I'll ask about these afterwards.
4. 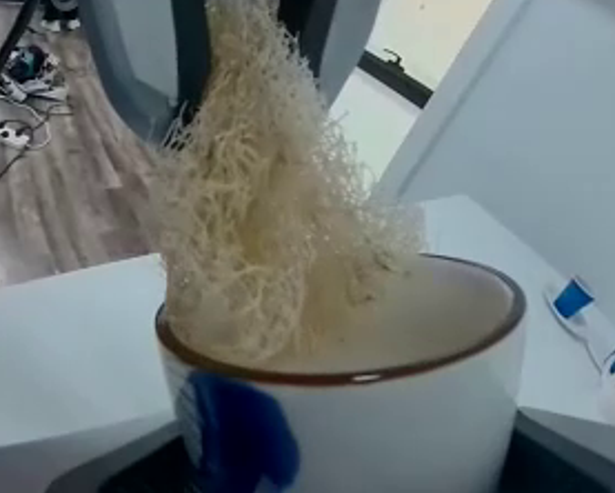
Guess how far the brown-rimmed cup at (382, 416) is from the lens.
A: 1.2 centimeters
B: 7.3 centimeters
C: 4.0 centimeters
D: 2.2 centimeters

C

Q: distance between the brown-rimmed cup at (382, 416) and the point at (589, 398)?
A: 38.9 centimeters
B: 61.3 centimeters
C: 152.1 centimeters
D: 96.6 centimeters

B

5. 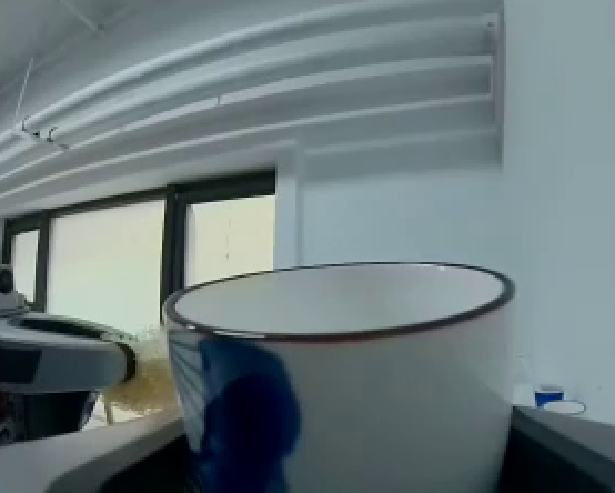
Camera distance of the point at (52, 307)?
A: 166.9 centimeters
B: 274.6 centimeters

B

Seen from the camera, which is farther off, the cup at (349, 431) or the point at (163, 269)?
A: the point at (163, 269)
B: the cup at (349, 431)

A

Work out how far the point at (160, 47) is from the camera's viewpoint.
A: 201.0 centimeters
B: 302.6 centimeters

A

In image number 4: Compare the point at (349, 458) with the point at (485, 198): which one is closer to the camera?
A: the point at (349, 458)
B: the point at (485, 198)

A

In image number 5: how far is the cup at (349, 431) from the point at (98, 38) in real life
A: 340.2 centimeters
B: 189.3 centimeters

A

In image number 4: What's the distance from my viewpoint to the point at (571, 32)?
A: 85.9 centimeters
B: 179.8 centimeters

A

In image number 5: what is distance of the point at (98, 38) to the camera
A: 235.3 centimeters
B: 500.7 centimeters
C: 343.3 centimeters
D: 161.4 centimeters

A

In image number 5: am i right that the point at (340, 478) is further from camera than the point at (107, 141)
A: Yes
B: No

B

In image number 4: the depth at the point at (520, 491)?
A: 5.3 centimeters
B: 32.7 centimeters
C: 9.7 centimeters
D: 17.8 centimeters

A

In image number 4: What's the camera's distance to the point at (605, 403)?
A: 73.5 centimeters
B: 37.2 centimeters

B

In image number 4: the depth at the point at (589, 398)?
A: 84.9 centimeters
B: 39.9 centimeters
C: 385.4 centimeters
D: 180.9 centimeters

B

